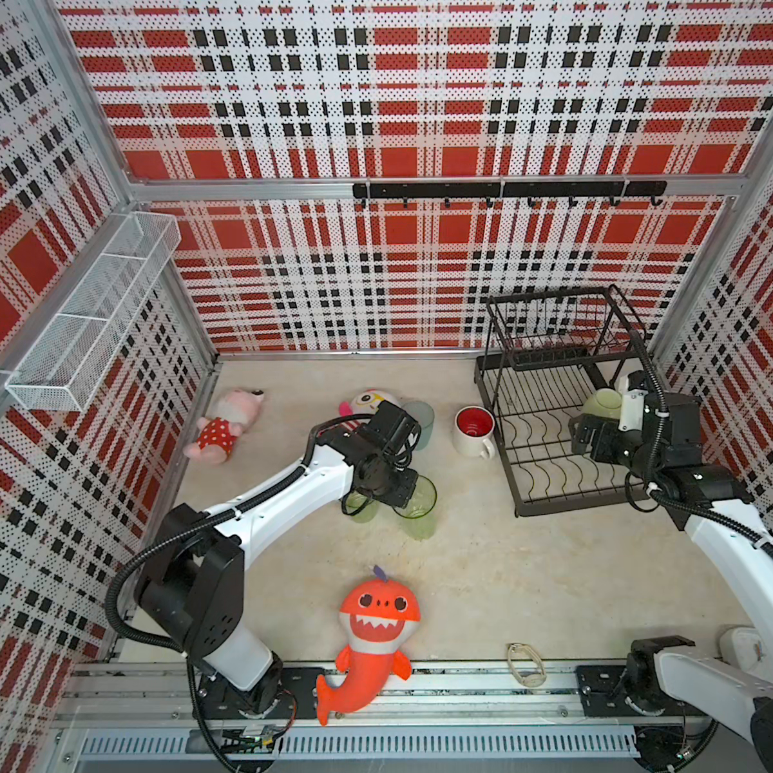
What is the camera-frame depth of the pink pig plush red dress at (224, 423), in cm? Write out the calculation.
Opposite edges: (200, 458), (247, 388)
Physical size ~ 18.4 cm
Size in pixels = sqrt((247 - 200)**2 + (458 - 388)**2) = 84 px
Focal length ~ 470 px
Distance = focal length * physical size / size in pixels = 470 * 18.4 / 84 = 103.0 cm
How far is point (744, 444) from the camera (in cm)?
95.3
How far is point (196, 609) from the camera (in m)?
0.44
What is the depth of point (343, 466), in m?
0.58
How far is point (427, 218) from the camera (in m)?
0.99
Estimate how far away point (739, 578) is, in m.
0.48
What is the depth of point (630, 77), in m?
0.79
